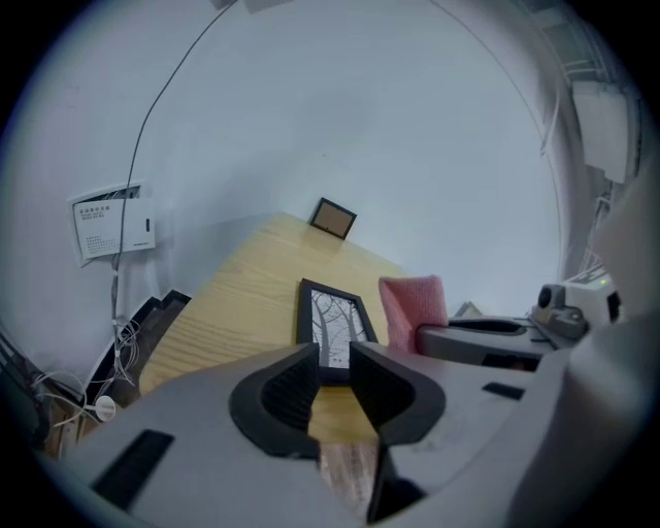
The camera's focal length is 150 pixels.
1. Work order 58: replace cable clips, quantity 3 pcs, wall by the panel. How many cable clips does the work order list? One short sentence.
The work order lists 3 pcs.
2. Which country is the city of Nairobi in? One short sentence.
Nairobi is in Kenya.
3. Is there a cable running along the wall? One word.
Yes
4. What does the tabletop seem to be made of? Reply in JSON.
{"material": "wood"}
5. How much farther from the camera is pixel 408,267 than pixel 395,229?
4.0 in
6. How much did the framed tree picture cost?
Can't tell from the photo.
